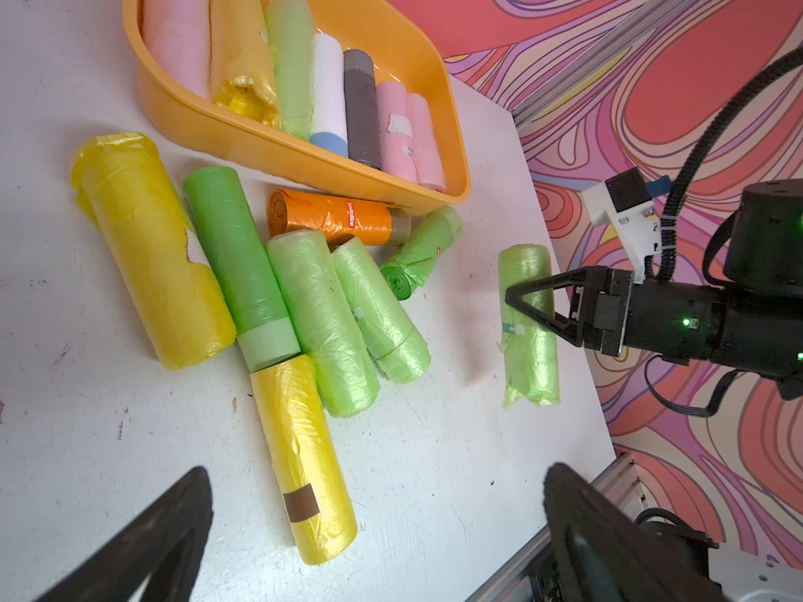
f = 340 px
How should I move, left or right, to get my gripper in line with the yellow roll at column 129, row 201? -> left
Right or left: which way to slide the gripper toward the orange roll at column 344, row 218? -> left
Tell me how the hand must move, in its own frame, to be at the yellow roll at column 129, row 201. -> 15.1cm to the left, then 4.3cm up, then 14.7cm forward
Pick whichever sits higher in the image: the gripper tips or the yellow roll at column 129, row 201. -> the yellow roll at column 129, row 201
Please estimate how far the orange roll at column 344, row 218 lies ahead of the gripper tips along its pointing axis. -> 25.1cm
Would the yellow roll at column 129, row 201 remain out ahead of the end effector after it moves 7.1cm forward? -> yes
